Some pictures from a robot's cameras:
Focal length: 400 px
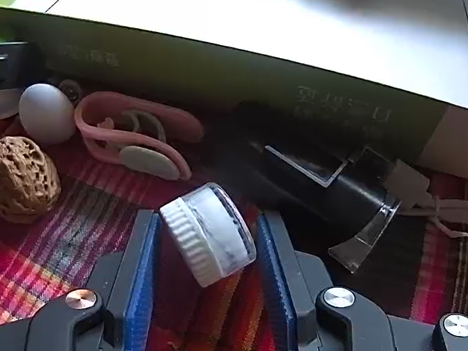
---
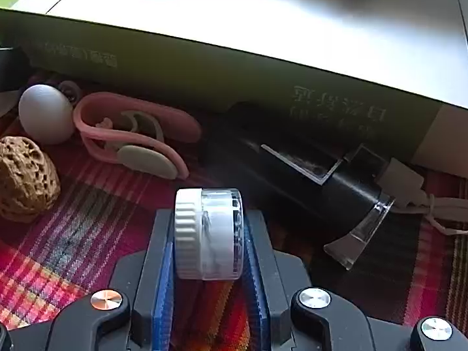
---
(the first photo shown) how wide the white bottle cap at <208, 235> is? Around 1.9 centimeters across.
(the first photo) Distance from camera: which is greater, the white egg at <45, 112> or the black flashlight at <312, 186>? The white egg.
